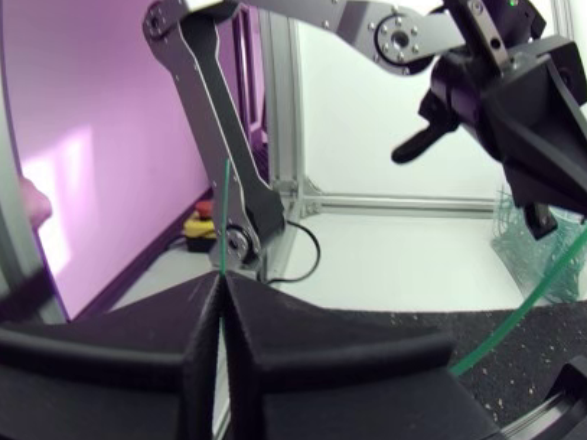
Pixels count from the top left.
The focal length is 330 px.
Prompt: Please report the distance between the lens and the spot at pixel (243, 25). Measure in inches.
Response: Around 94.1 inches.

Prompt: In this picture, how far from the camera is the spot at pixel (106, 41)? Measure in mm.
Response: Around 1338 millimeters.

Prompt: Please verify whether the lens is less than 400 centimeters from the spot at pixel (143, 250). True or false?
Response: True.

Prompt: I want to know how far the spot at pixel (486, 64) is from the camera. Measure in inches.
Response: Around 5.2 inches.

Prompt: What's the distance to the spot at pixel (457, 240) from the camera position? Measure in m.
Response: Around 0.628 meters.

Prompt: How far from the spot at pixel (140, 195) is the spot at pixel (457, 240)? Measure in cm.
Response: Around 179.7 centimeters.

